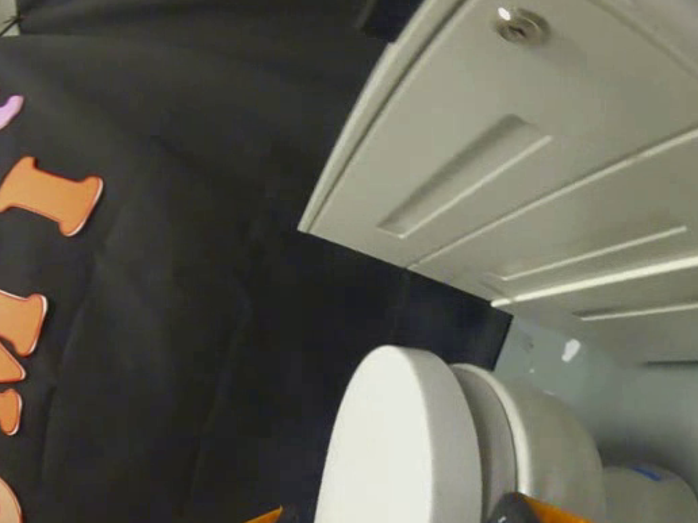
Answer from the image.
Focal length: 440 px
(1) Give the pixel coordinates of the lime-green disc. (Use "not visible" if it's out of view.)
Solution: not visible
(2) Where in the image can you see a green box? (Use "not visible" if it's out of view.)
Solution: not visible
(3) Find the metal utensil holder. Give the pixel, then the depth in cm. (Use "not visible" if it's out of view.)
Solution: not visible
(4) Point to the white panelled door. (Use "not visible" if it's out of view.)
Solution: (x=591, y=197)
